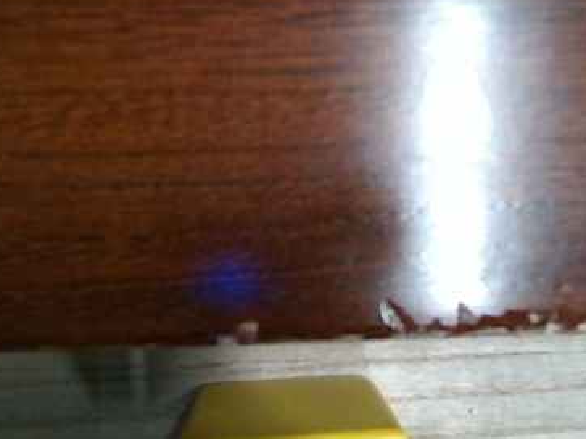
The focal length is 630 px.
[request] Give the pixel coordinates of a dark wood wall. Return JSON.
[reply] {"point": [330, 89]}
